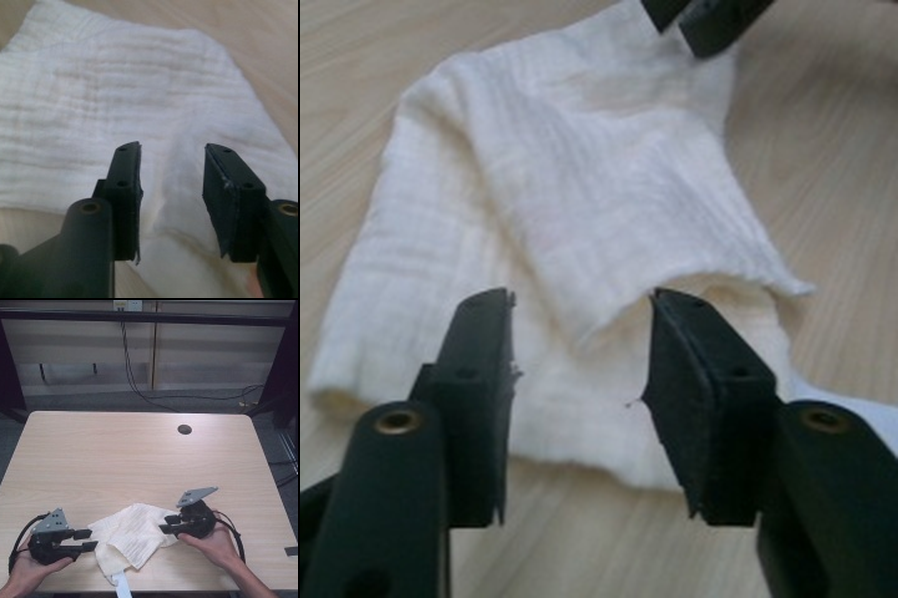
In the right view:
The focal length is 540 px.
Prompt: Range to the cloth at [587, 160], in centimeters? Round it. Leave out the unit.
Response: 22

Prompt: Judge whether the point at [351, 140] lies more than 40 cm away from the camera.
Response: No.

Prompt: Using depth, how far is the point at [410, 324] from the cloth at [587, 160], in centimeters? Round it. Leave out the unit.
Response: 10

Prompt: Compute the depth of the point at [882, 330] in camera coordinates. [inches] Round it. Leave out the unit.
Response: 9

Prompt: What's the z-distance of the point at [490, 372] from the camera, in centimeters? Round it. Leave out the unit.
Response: 8

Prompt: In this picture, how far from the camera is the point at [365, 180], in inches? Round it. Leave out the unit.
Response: 8

